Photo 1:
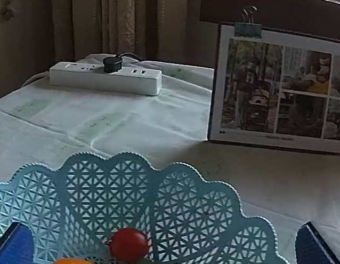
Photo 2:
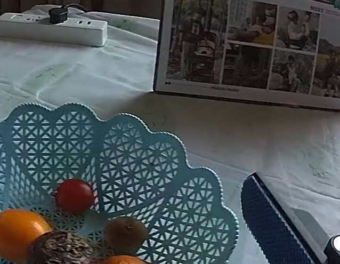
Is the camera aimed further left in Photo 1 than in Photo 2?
yes
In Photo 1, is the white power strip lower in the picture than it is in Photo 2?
yes
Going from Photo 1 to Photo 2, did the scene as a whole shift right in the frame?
no
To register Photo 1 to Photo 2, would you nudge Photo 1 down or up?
up
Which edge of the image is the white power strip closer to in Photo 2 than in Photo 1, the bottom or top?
top
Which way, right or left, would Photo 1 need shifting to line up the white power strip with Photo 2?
left
